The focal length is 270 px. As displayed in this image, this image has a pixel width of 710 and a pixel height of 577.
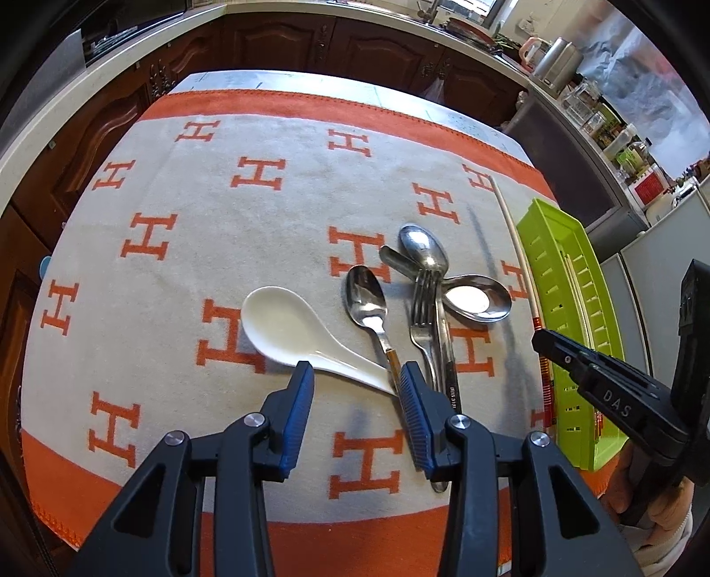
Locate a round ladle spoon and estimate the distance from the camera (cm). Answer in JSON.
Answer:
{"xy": [479, 297], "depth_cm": 21.0}

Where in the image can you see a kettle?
(559, 60)

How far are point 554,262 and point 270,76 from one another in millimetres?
478

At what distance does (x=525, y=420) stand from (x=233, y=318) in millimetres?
248

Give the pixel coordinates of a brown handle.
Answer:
(394, 365)

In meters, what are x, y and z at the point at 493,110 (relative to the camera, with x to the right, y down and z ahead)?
(0.554, -0.756, 0.778)

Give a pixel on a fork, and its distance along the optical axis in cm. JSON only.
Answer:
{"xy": [422, 310], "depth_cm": 19.6}

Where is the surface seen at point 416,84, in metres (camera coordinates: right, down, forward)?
(0.224, -0.762, 0.720)

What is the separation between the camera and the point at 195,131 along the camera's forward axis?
22.6cm

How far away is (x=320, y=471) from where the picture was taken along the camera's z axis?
5.62 inches

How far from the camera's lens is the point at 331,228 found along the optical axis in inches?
8.35

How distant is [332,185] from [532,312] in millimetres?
233

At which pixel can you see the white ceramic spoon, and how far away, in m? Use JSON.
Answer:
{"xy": [284, 326], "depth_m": 0.158}

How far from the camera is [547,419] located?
0.635 ft

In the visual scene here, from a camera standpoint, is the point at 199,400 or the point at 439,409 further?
the point at 199,400

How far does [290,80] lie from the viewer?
1.040ft

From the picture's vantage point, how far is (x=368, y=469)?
150 millimetres

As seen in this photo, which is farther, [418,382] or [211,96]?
[211,96]

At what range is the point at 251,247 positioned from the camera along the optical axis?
0.620 ft

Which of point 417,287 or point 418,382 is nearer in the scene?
point 418,382

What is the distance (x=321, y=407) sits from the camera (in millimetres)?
159

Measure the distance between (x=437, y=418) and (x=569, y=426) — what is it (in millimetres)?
219

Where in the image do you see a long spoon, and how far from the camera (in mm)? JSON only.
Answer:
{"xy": [423, 250], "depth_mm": 219}
